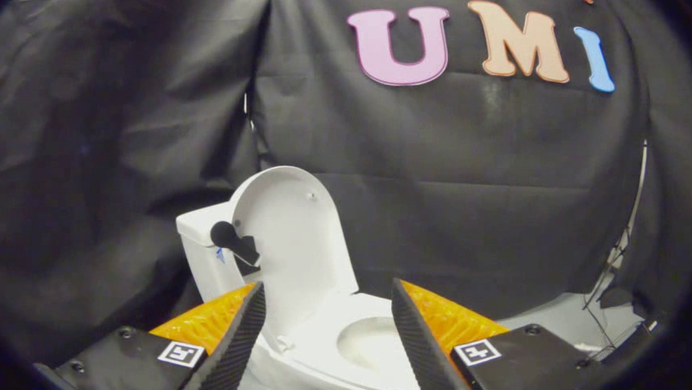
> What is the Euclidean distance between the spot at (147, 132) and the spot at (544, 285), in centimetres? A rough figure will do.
Roughly 138 cm.
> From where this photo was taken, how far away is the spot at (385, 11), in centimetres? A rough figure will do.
Roughly 64 cm from the viewpoint.
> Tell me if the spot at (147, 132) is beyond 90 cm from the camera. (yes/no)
No
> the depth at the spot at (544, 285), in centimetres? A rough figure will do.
Estimated at 73 cm.
